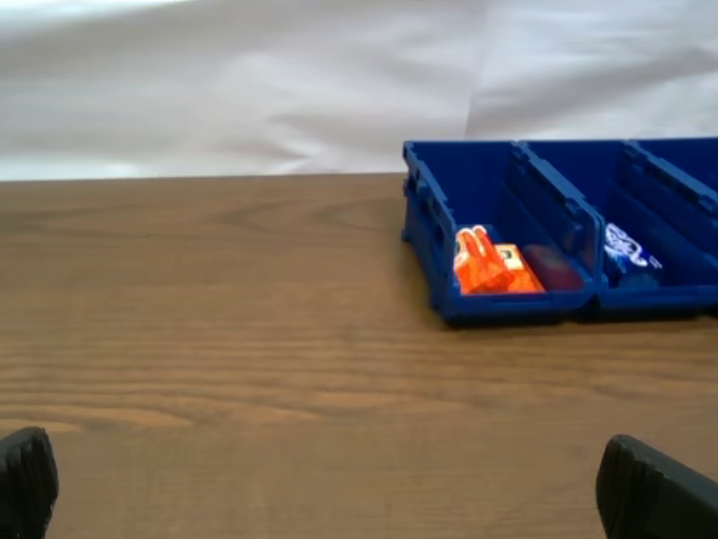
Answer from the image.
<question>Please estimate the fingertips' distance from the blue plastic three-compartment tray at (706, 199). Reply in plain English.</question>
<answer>approx 40.3 cm</answer>
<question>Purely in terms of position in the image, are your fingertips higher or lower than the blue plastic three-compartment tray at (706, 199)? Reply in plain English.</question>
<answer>In the image, the fingertips appear lower than the blue plastic three-compartment tray at (706, 199).</answer>
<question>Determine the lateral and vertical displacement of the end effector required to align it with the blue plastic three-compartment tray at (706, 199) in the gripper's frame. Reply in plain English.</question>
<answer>Move 25.1 cm to the right and 6.0 cm down.</answer>
